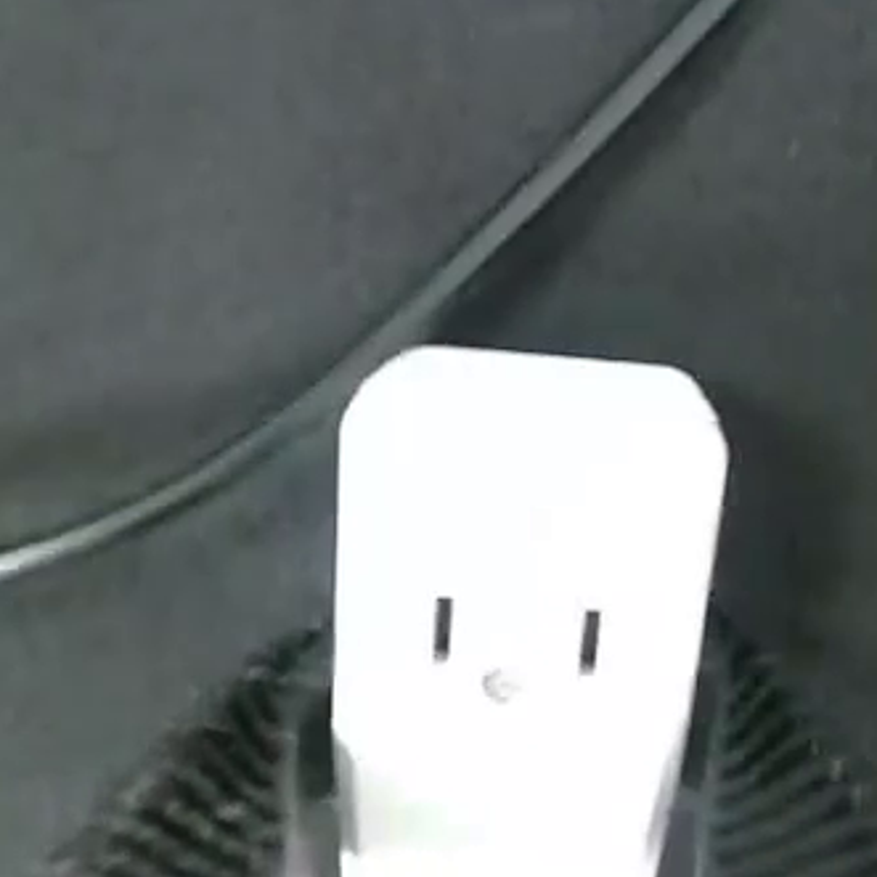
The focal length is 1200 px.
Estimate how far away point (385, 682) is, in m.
0.107
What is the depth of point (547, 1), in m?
0.107
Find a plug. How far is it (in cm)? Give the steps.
Position in the image: (531, 499)
Edge pixels: (334, 652), (693, 683)
Size in the image = sqrt((693 - 334)^2 + (683 - 652)^2) = 360 px
True size: about 3.2 cm
Distance from the camera = focal length * true size / size in the image = 1200 * 3.2 / 360 = 10.7 cm
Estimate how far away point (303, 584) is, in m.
0.124
